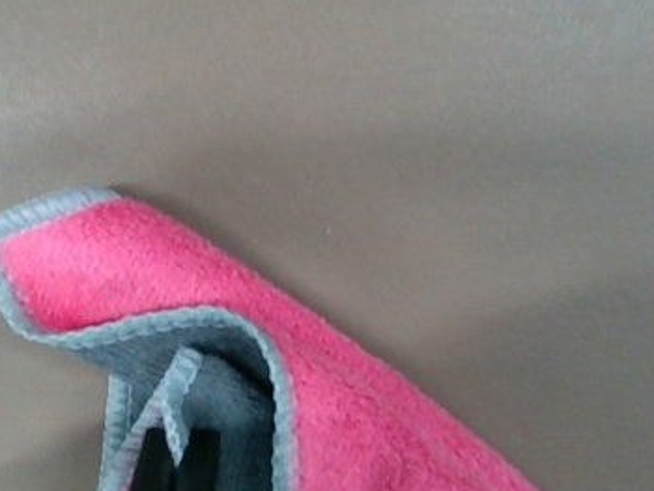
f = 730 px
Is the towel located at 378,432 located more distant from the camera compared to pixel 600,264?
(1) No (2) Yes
(1)
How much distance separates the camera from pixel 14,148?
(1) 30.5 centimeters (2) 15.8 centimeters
(2)
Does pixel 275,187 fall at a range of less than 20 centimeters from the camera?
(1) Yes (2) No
(1)
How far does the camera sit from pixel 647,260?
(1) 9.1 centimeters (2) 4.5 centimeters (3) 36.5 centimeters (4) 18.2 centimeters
(4)
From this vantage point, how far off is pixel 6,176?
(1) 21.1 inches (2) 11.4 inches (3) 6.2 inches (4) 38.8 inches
(3)
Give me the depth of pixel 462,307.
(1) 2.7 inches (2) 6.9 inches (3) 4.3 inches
(2)
